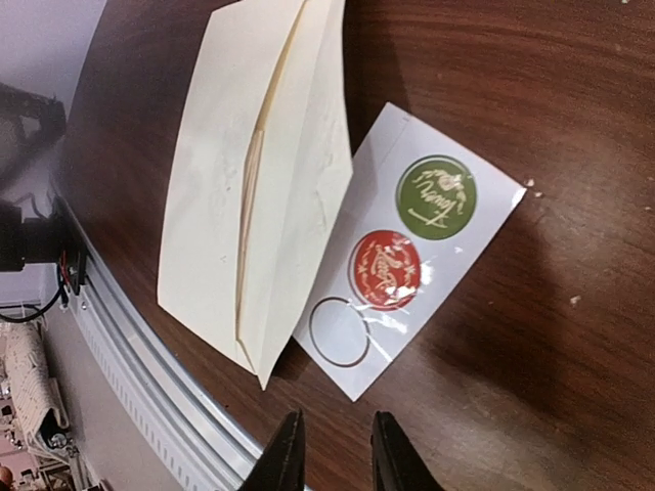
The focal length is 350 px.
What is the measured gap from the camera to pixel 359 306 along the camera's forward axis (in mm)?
144

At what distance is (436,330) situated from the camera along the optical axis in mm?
126

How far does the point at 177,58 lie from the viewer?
0.23m

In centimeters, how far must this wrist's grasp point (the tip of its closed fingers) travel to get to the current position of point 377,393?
5.2

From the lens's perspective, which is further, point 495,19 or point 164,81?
point 164,81

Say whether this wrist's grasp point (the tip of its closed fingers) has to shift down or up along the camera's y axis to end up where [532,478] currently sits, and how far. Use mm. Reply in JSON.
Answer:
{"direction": "down", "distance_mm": 40}

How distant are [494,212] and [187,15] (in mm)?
275

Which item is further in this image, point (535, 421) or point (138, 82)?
point (138, 82)

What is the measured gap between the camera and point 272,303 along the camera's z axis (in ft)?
0.55

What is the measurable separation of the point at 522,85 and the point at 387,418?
0.12 metres

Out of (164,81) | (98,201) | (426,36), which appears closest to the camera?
(426,36)

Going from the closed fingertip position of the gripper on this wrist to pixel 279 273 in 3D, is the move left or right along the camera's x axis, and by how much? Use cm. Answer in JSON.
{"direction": "left", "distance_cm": 2.6}

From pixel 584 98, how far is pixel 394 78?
7.8cm

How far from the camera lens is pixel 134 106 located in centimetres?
27.1

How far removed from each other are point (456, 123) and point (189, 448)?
0.28 m

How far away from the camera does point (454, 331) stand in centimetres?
12.2

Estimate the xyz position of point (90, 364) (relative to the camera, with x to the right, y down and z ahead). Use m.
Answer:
(-0.308, 0.155, 0.350)

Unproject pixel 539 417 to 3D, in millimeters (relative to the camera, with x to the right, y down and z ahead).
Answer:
(78, 65, 102)

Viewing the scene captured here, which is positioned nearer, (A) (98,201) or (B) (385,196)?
(B) (385,196)

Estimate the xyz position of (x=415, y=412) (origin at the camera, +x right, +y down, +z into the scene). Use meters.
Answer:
(0.034, 0.071, 0.131)

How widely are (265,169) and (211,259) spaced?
0.06 m

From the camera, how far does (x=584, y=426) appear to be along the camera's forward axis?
0.09 m

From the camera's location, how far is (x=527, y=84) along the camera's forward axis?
0.10m

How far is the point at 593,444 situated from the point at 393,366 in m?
0.09

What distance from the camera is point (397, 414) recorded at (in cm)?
13.5

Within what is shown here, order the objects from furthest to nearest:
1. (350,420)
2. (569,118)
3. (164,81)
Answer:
(164,81) → (350,420) → (569,118)

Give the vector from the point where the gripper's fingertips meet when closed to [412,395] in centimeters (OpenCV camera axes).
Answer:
(3.1, 0.8, 3.9)
